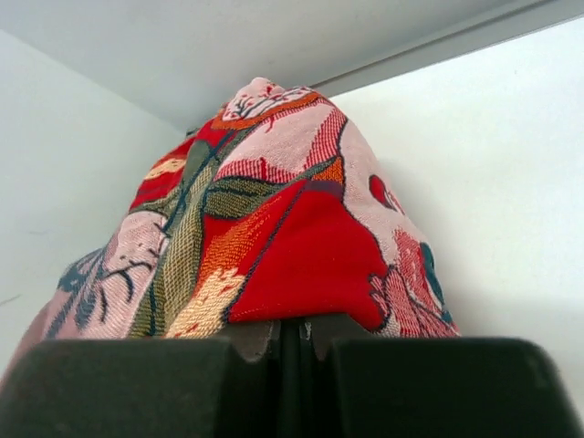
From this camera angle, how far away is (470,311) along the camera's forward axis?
24.2 cm

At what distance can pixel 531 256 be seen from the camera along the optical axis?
228mm

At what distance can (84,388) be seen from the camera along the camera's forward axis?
0.031 m

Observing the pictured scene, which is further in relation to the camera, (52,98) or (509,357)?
(52,98)

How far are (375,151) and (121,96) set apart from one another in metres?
0.573

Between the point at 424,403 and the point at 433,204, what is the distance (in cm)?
27.7

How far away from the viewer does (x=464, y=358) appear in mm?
33

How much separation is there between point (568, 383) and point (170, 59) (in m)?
0.618

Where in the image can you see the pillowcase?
(275, 237)

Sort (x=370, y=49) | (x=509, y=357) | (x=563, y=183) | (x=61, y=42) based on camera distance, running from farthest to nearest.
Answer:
(x=61, y=42) > (x=370, y=49) > (x=563, y=183) > (x=509, y=357)

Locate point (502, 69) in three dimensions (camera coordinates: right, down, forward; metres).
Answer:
(0.167, -0.123, 0.287)

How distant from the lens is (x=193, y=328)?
9.2cm

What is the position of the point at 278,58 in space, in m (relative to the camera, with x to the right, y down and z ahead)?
(-0.024, -0.218, 0.478)

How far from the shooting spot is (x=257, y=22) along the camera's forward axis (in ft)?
1.406

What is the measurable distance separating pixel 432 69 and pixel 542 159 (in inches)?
5.64

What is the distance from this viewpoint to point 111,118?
2.277 feet

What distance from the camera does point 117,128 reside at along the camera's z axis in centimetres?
70.2

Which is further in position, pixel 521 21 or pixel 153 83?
pixel 153 83
